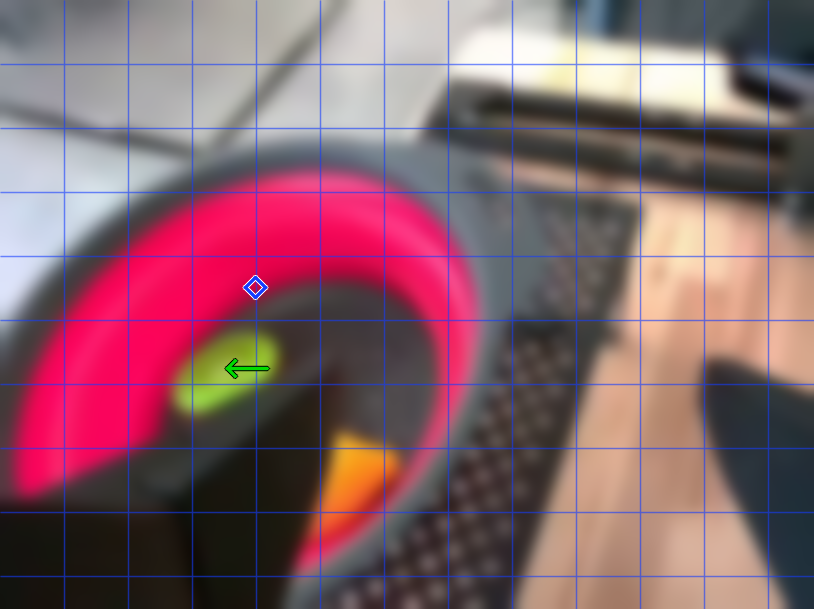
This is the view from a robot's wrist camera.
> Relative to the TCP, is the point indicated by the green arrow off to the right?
Nope.
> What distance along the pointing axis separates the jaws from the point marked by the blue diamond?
18.3 centimetres.
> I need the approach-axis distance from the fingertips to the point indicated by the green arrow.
13.4 centimetres.
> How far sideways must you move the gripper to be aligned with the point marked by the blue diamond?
12.3 centimetres left.
